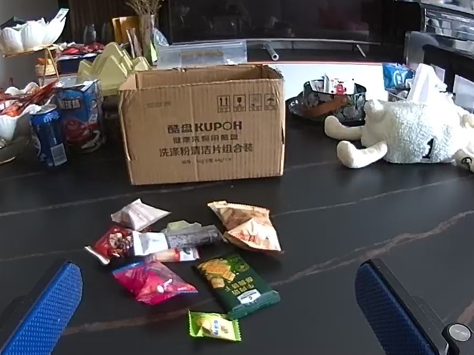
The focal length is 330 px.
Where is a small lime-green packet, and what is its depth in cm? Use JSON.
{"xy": [214, 327], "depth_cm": 26.3}
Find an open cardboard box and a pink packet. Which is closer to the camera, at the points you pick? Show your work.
Open cardboard box: pixel (206, 127), depth ≈ 46.2 cm
Pink packet: pixel (155, 281), depth ≈ 29.2 cm
Compare the depths: 29.2 < 46.2
Answer: pink packet
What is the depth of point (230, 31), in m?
1.795
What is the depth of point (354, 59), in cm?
159.4
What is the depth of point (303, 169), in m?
0.534
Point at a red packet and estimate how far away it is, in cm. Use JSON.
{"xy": [114, 243], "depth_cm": 36.5}
